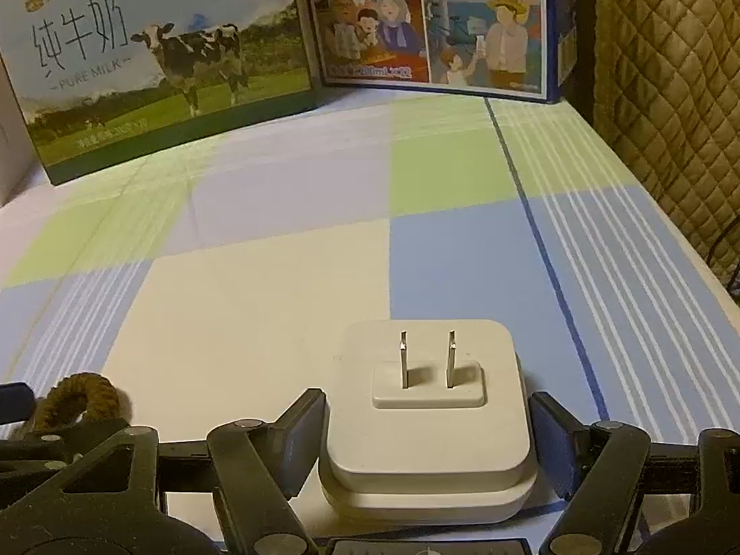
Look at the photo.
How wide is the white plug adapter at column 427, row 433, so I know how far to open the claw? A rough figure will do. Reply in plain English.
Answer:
A gripper closing on the white plug adapter at column 427, row 433 needs an opening of about 2 inches.
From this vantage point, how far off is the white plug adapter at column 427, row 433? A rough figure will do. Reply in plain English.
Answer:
The camera is separated from the white plug adapter at column 427, row 433 by 5 inches.
